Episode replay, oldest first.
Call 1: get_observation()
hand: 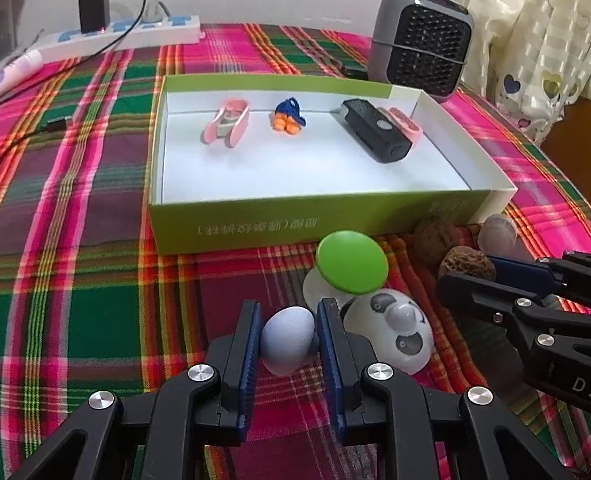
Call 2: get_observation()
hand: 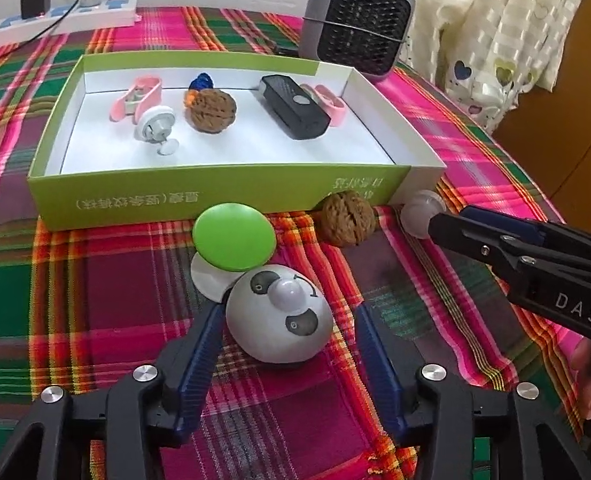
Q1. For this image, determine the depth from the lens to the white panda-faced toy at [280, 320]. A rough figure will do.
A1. 5 inches

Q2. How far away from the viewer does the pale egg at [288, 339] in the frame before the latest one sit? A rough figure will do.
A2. 4 inches

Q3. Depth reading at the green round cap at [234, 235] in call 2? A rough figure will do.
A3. 5 inches

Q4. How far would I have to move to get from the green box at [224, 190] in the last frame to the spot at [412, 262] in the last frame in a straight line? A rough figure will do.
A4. 5 inches

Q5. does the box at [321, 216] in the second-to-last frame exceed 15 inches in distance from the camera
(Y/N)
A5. N

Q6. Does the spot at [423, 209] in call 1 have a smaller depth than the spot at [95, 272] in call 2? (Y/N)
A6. N

